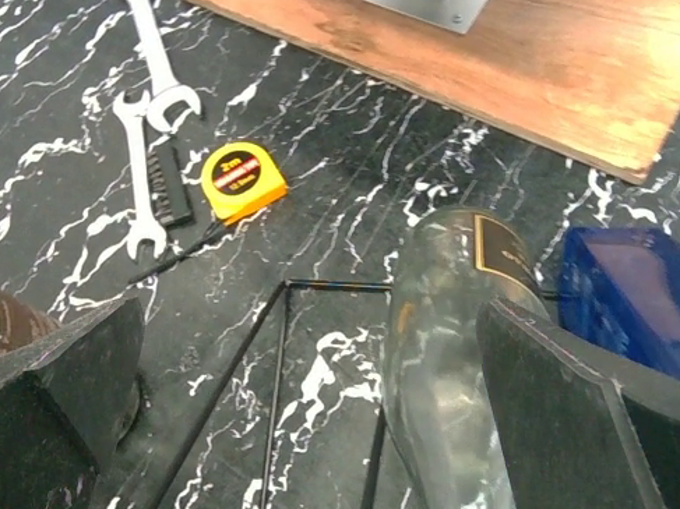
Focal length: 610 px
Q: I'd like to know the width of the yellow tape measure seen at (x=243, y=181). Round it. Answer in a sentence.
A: The yellow tape measure seen at (x=243, y=181) is roughly 2 inches across.
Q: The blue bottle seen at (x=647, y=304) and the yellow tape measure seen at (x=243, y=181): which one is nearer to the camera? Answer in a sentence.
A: Comparing the blue bottle seen at (x=647, y=304) with the yellow tape measure seen at (x=243, y=181), the nearer to the camera is the blue bottle.
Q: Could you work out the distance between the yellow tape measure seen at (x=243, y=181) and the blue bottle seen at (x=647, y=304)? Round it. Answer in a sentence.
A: A straight line from the yellow tape measure seen at (x=243, y=181) to the blue bottle seen at (x=647, y=304) would be 11 inches long.
